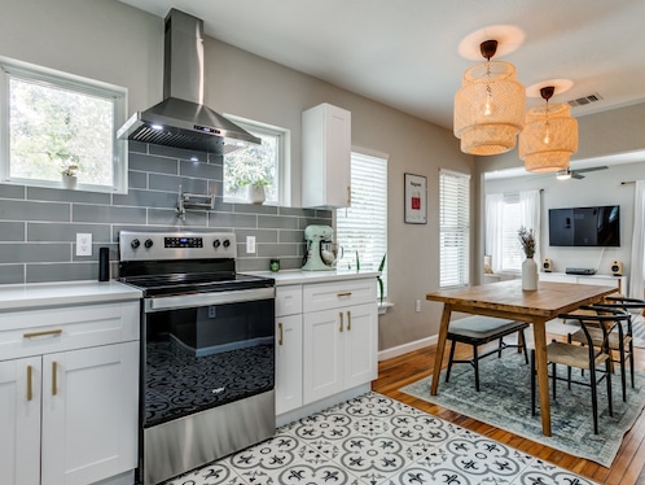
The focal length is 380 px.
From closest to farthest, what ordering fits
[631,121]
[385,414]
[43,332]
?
[43,332]
[385,414]
[631,121]

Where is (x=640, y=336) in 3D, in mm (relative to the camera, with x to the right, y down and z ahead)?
(4108, 1210, 4658)

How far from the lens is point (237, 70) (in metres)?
2.89

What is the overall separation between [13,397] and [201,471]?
94 cm

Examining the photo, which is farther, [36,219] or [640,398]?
[640,398]

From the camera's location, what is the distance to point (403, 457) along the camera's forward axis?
2.13 m

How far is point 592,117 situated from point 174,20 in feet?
13.7

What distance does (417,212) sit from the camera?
4.29 meters

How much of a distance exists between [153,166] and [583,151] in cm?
424

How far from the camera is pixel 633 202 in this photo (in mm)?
6413

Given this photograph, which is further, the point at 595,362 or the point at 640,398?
the point at 640,398

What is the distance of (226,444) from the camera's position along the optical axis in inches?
86.2

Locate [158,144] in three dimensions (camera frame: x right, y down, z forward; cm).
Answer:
(-103, -62, 253)

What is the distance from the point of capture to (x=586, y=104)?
3.74 meters

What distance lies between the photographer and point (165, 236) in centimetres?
247

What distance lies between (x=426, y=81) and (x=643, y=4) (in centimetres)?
157

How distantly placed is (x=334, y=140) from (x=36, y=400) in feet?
7.91

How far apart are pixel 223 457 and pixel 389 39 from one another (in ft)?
9.49

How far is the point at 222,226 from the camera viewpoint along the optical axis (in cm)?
280

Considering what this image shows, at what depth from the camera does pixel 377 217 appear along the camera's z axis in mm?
3928

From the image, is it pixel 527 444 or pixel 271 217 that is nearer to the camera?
pixel 527 444

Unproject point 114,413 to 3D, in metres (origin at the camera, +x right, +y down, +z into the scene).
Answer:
(-0.97, 0.80, 1.90)

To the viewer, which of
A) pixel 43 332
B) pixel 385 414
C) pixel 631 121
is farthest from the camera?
pixel 631 121
